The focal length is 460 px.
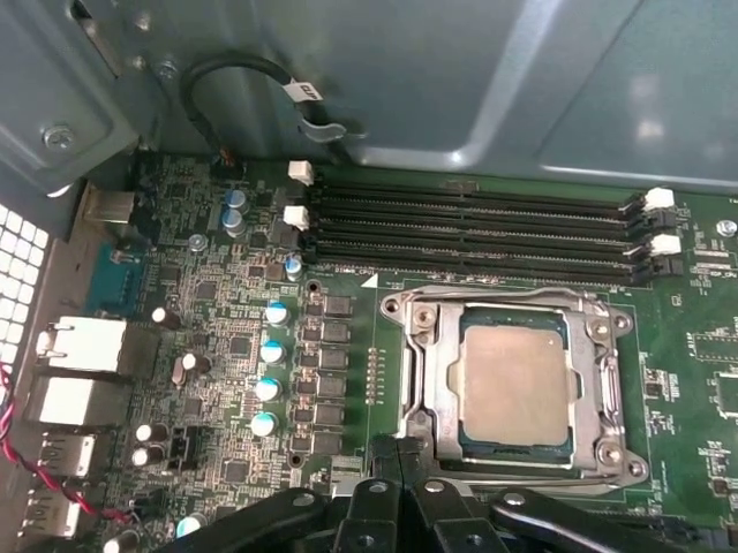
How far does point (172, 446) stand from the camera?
0.513 ft

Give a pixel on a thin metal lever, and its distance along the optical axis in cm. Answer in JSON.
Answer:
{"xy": [418, 381], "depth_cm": 17.1}

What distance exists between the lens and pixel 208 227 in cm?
19.2

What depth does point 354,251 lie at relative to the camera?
0.19m

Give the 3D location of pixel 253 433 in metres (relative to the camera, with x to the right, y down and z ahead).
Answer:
(-0.042, 0.056, 0.169)

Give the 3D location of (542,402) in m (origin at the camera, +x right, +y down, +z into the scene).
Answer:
(0.065, 0.045, 0.168)

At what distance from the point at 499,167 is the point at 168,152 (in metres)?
0.14

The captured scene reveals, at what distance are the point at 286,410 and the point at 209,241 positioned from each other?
7.7 centimetres

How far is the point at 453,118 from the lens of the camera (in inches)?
6.93

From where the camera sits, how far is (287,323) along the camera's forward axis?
18.1cm

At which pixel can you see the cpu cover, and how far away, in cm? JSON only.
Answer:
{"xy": [443, 347], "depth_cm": 17.4}

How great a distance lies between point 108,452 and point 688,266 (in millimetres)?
242

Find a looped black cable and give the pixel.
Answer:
[240,61]

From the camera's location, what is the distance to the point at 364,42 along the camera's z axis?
144mm

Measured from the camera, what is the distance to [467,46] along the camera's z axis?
0.14m

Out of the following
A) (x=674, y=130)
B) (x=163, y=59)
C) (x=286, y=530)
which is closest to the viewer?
(x=286, y=530)

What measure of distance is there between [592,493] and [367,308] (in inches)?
4.23

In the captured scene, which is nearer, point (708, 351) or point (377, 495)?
point (377, 495)

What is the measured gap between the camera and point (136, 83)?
14.4 centimetres

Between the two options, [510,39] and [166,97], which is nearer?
[510,39]
